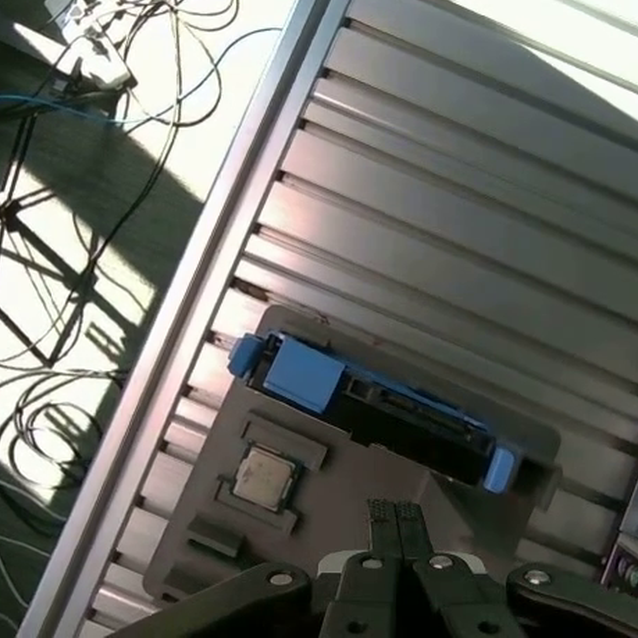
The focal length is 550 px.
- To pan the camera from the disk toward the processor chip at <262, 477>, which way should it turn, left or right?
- Left.
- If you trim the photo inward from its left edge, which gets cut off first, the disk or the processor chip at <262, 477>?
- The processor chip.
